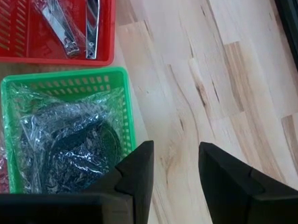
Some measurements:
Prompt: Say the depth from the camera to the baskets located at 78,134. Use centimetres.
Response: 20.2 centimetres

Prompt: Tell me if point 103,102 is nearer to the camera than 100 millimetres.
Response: Nope

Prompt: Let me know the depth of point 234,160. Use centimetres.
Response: 8.1 centimetres

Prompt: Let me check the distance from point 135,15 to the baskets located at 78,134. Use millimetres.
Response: 167 millimetres

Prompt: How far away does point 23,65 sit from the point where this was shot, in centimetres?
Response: 25.6 centimetres

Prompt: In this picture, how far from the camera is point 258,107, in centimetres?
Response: 28.9 centimetres

